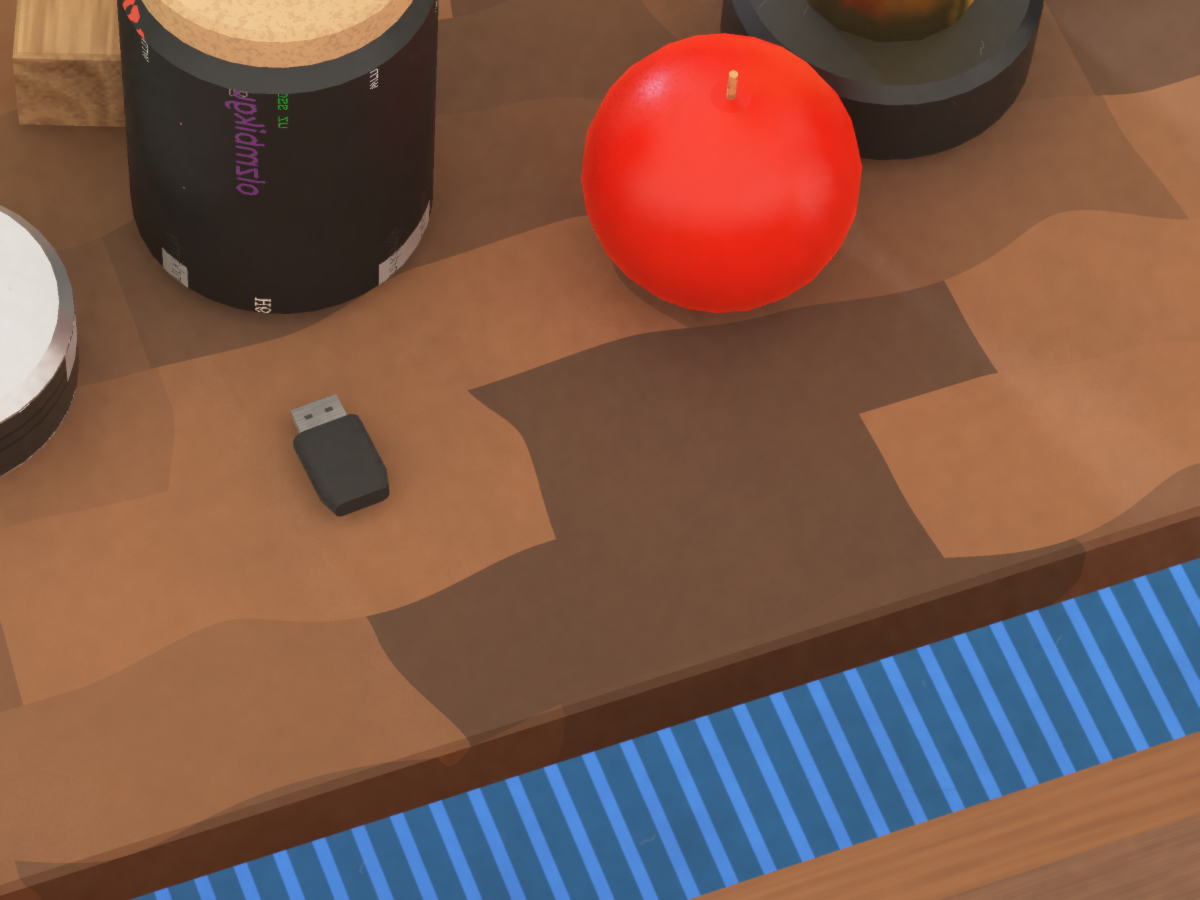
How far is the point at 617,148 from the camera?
123.7 cm

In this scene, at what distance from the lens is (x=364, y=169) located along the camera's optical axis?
1220 millimetres

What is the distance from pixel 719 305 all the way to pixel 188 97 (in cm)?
16.5

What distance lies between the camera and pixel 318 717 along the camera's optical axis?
1204mm

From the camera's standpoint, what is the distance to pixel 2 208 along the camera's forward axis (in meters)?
1.249

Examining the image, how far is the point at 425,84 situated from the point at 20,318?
0.129 m

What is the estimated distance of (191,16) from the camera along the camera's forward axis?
3.829 ft

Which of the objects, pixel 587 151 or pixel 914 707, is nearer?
pixel 587 151

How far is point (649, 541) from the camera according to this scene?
4.066ft

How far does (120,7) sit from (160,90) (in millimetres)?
25

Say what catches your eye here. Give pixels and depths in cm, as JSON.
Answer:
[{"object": "cube", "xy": [68, 63], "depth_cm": 127.8}]

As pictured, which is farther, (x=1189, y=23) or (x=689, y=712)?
(x=1189, y=23)

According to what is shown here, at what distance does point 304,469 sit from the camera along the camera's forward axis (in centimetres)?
124.3

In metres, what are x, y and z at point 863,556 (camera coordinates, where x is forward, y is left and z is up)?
(1.240, -0.073, -0.030)

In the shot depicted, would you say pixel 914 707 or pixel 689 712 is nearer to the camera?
pixel 689 712

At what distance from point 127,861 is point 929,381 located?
0.885 feet

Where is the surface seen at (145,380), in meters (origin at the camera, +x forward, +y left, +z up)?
(1.259, 0.129, 0.020)

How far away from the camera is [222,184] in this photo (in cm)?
121.7
